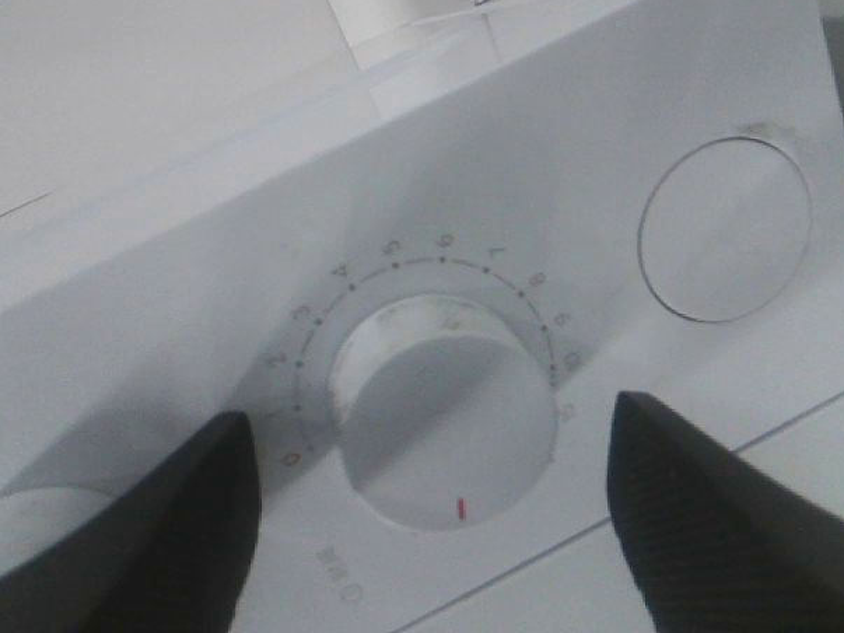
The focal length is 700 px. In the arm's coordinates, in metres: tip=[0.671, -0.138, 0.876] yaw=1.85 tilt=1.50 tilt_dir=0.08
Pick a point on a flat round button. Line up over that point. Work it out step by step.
Flat round button: at (725, 228)
Going straight down, the gripper lands at: (493, 428)
Gap right in the image ≈ -0.016 m, ignoring height (the point only appears right of the landing spot because of the viewpoint)
Gap up in the image ≈ -0.015 m, ignoring height (the point only appears above the landing spot because of the viewpoint)
Image right, in the arm's axes = (cos(yaw), sin(yaw)) = (cos(1.85), sin(1.85)) = (-0.276, 0.961)
Image up, in the arm's axes = (-sin(yaw), cos(yaw)) = (-0.961, -0.276)
Move = gap right × image right + gap up × image up = -0.016 × (-0.276, 0.961) + (-0.015) × (-0.961, -0.276) = (0.019, -0.011) m
New position = tip + move = (0.671, -0.138) + (0.019, -0.011) = (0.690, -0.149) m
Length of the move = √(0.019² + (-0.011)²) = 0.022 m
Lined up before the move (within 0.02 m)? 0.022 ≥ 0.02, so no
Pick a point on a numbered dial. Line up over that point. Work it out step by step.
Numbered dial: at (442, 409)
Going straight down, the gripper lands at: (493, 428)
Gap right in the image ≈ -0.008 m
Gap up in the image ≈ 0.006 m
Image right, in the arm's axes = (cos(yaw), sin(yaw)) = (cos(1.85), sin(1.85)) = (-0.276, 0.961)
Image up, in the arm's axes = (-sin(yaw), cos(yaw)) = (-0.961, -0.276)
Move = gap right × image right + gap up × image up = -0.008 × (-0.276, 0.961) + 0.006 × (-0.961, -0.276) = (-0.004, -0.009) m
New position = tip + move = (0.671, -0.138) + (-0.004, -0.009) = (0.667, -0.147) m
Length of the move = √((-0.004)² + (-0.009)²) = 0.010 m
Lined up before the move (within 0.02 m)? 0.010 < 0.02, so yes
